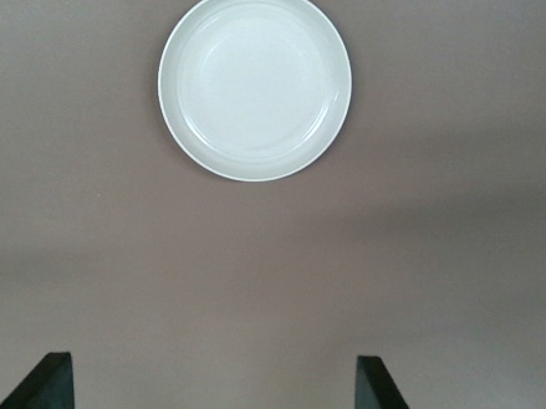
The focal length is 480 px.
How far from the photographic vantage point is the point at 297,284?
58.9 centimetres

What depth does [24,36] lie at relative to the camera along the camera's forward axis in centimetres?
47.5

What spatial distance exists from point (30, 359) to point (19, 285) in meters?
0.106

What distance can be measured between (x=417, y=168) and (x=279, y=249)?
0.184 metres

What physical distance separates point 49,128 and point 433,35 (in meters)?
0.422

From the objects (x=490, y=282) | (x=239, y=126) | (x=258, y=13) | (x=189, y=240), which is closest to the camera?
(x=258, y=13)

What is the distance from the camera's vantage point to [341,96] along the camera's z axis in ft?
1.661

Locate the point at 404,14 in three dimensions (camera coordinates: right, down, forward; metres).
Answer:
(0.136, -0.198, 0.499)

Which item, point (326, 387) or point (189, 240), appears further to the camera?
point (326, 387)

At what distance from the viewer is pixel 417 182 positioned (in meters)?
0.559

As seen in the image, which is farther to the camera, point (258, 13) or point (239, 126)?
point (239, 126)

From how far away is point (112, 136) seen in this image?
515 mm

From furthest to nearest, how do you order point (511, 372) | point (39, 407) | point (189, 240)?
1. point (511, 372)
2. point (189, 240)
3. point (39, 407)

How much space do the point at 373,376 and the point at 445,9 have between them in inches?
18.45

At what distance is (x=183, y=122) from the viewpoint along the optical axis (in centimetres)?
50.5

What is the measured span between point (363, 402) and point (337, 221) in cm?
43.0

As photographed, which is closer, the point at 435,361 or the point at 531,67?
the point at 531,67

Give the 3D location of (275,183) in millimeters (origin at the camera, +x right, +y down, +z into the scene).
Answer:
(2, -24, 546)

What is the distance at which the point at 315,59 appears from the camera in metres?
0.498

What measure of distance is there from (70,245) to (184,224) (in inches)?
5.39

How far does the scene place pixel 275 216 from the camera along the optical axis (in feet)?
1.836

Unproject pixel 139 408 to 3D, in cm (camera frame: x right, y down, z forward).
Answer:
(-17.6, 26.9, 63.2)

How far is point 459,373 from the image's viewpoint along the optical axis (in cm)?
65.0
